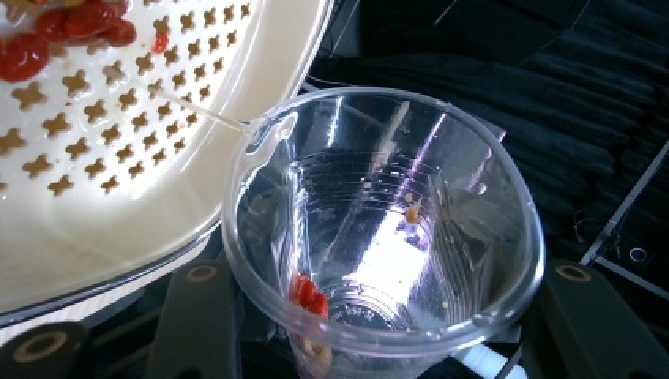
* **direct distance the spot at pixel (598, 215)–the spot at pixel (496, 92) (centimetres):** 96.1
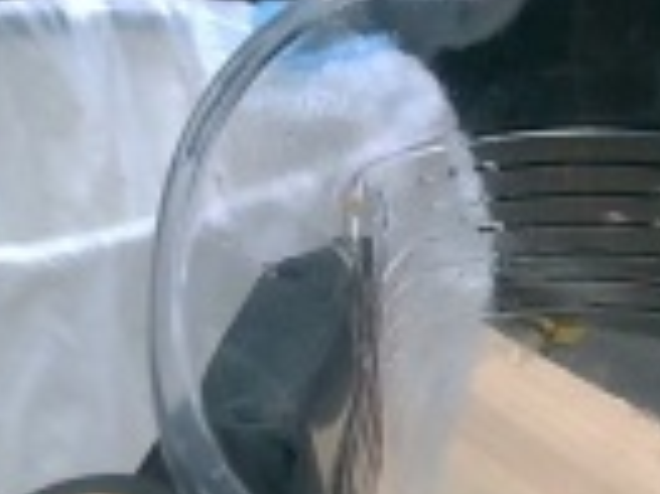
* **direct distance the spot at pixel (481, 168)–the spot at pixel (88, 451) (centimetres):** 14.3
